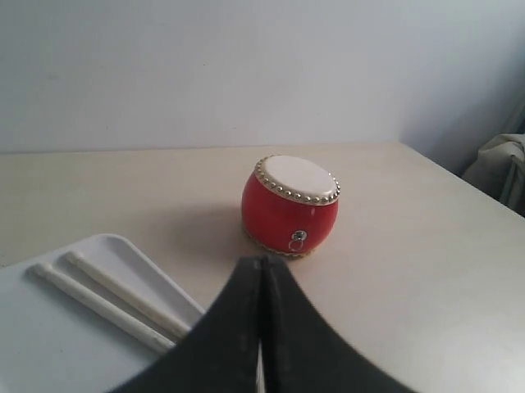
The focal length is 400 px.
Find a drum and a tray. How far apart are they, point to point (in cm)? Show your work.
Drum: at (289, 214), depth ≈ 50.9 cm
Tray: at (49, 345), depth ≈ 36.6 cm
Offset across the image ≈ 24.8 cm
Depth offset = 50.9 - 36.6 = 14.3 cm
Total distance = sqrt(offset across the image^2 + depth offset^2) = sqrt(24.8^2 + 14.3^2) = 28.6 cm
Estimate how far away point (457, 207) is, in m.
0.829
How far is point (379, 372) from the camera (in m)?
0.065
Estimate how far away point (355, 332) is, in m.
0.467
